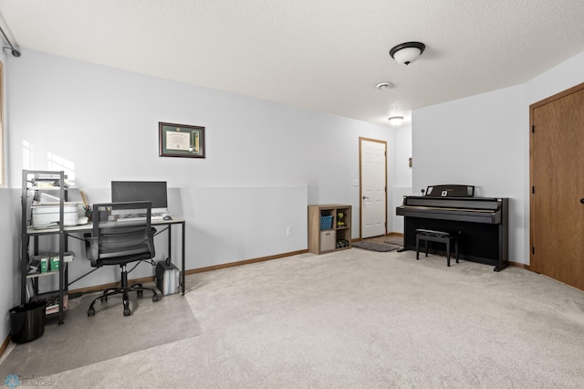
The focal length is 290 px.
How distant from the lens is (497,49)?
2.95 metres

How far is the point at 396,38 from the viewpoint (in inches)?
107

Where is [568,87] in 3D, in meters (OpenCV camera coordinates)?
(3.02, -1.17, 3.18)

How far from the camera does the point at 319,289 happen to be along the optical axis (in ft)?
10.4

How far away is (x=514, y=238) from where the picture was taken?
13.4 ft

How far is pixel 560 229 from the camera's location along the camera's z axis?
332 cm

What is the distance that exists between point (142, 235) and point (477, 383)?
9.23ft

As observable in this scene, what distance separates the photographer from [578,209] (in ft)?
10.1

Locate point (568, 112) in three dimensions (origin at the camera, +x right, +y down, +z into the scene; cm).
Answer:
(303, -89, 319)

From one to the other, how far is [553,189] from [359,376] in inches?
132

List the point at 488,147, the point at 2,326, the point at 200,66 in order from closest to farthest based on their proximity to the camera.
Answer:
the point at 2,326 < the point at 200,66 < the point at 488,147

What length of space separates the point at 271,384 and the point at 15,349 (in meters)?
1.88

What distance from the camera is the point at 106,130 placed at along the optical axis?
332cm

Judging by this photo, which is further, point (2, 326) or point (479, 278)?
point (479, 278)

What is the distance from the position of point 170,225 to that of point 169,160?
90cm

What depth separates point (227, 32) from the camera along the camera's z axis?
2617mm

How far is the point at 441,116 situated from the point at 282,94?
8.88ft

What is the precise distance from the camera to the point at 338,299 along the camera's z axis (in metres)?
2.87

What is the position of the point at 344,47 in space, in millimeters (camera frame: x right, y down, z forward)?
(520, -1460, 2891)

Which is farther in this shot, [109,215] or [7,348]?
[109,215]

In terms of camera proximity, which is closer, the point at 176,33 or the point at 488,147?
the point at 176,33

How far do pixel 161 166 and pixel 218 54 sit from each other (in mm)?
1551

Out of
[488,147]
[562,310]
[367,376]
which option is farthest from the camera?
[488,147]
